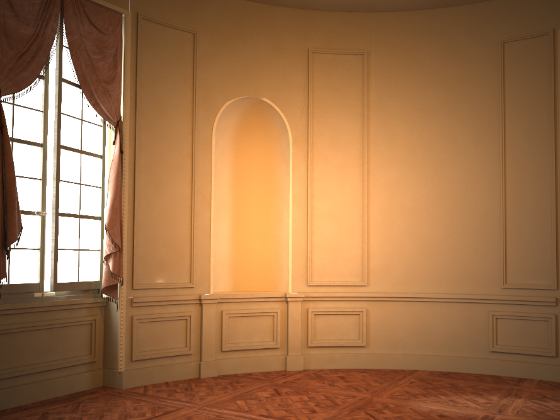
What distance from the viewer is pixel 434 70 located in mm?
6619

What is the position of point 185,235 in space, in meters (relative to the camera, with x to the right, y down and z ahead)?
(-1.01, 0.27, 6.03)

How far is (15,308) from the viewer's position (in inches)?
190

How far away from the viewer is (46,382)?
5049 mm

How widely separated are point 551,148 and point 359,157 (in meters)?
2.10

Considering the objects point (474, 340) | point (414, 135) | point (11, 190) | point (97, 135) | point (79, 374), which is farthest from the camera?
point (414, 135)

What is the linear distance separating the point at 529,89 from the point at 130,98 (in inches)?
169

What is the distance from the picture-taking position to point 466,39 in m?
6.53

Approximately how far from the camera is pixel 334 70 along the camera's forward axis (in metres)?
6.76

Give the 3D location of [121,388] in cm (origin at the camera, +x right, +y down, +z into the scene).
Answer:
(-154, 174, 543)

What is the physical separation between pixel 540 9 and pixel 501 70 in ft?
2.43

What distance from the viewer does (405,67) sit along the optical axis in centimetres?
671

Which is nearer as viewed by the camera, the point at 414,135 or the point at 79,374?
the point at 79,374

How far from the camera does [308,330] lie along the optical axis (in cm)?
643

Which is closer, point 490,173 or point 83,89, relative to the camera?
point 83,89

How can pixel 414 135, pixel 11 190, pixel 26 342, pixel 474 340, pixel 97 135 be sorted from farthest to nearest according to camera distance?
pixel 414 135 > pixel 474 340 > pixel 97 135 > pixel 26 342 > pixel 11 190

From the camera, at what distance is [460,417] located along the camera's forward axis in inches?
174

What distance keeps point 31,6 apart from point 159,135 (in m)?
1.63

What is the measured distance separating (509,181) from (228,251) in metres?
3.33

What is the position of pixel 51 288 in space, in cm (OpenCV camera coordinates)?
(-204, 70, 506)

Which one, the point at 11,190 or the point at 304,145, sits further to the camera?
the point at 304,145

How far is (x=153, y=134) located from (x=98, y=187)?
78cm

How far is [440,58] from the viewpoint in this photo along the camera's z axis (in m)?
6.61
